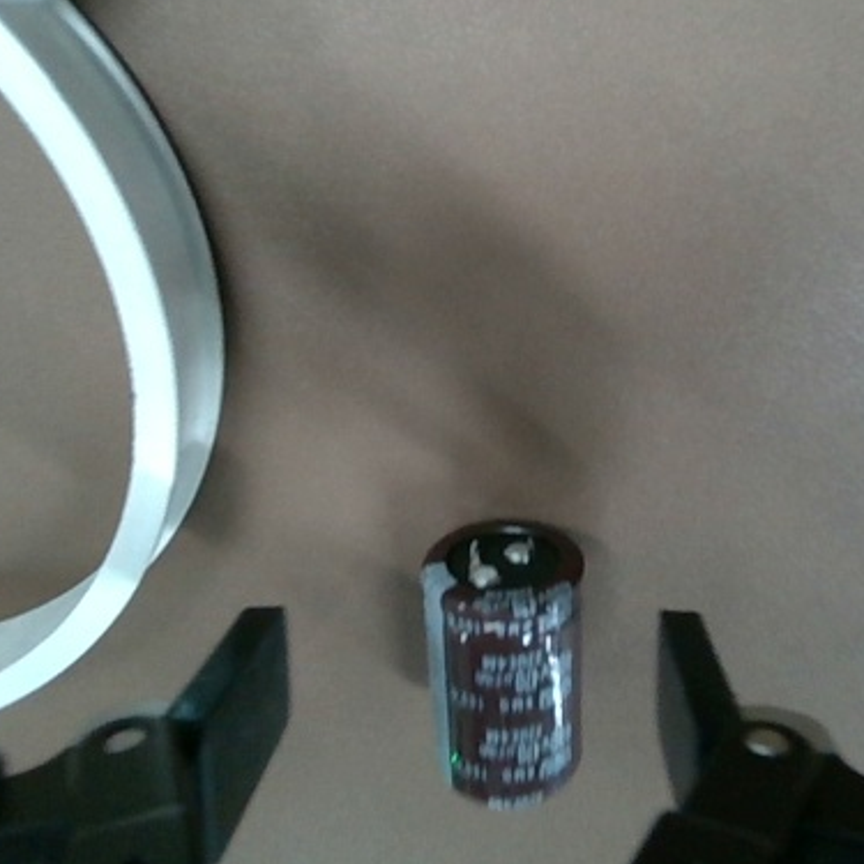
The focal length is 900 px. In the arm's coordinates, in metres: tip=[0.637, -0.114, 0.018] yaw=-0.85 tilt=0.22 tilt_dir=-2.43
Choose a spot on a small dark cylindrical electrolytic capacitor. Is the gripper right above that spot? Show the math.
Small dark cylindrical electrolytic capacitor: pixel (503, 660)
Spot straight below the gripper: (469, 679)
Error right in the image: about 0.006 m
Error up in the image: about 0.007 m
Image right, in the arm's axes = (cos(yaw), sin(yaw)) = (cos(-0.85), sin(-0.85)) = (0.660, -0.751)
Image up, in the arm's axes = (-sin(yaw), cos(yaw)) = (0.751, 0.660)
Move = error right * image right + error up * image up = 0.006 * (0.660, -0.751) + 0.007 * (0.751, 0.660) = (0.009, 0.000) m
New position = tip + move = (0.637, -0.114) + (0.009, 0.000) = (0.646, -0.114) m
Distance to move = sqrt(0.009^2 + 0.000^2) = 0.009 m
Lined up (within 0.02 m)? 0.009 < 0.02, so yes
